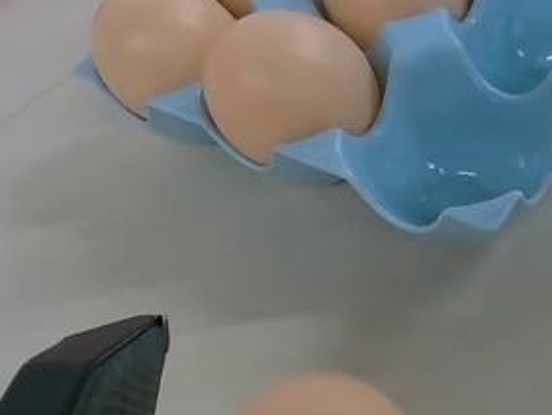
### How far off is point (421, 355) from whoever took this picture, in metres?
0.158

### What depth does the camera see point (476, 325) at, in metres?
0.161

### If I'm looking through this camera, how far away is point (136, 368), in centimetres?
9.1

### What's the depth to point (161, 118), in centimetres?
21.9

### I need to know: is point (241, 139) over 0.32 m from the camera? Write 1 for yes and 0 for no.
0

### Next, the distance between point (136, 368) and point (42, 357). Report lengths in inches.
0.5

